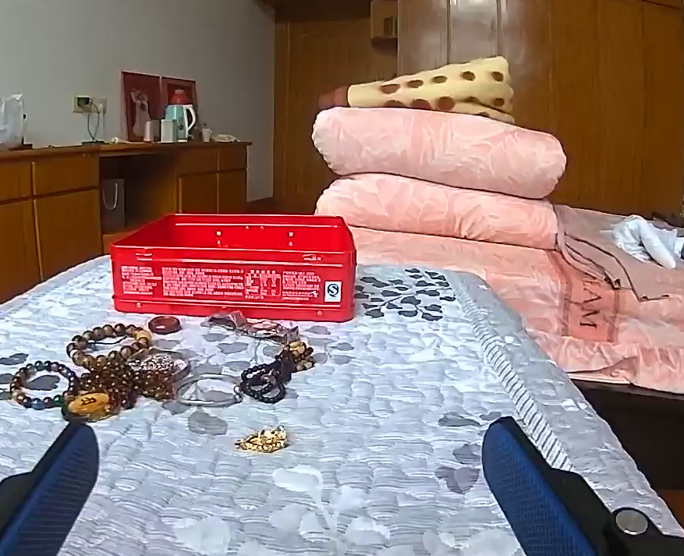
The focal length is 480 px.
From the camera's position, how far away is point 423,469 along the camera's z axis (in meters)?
0.25

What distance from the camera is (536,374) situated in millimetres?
367

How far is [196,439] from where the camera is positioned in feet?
0.87

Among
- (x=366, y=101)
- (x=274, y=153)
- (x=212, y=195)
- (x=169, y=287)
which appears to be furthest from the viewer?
(x=274, y=153)

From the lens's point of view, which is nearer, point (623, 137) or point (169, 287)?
point (169, 287)

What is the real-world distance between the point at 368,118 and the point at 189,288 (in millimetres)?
885

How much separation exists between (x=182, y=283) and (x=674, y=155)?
12.562 feet

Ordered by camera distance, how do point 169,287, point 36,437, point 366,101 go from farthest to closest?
point 366,101
point 169,287
point 36,437

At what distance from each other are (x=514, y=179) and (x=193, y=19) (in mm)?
3010

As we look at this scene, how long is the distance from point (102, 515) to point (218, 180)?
115.10 inches

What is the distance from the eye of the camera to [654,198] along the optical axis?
3091mm

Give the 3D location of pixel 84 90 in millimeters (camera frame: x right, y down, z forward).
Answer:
(-1417, -1069, 2268)

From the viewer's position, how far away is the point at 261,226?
0.67 meters

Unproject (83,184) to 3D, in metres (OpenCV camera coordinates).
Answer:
(-1.120, -0.418, 1.856)

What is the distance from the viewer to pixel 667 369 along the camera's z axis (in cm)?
84.4

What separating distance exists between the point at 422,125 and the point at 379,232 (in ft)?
0.97

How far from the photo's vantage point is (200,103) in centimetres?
334.9

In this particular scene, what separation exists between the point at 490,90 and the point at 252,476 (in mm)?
1179

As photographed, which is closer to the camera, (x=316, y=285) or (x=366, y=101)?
(x=316, y=285)

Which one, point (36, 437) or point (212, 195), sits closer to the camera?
point (36, 437)

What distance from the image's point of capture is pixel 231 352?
38.5 cm

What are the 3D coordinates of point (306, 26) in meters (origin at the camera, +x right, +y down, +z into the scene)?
(-0.285, -2.405, 4.146)

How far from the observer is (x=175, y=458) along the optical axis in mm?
242
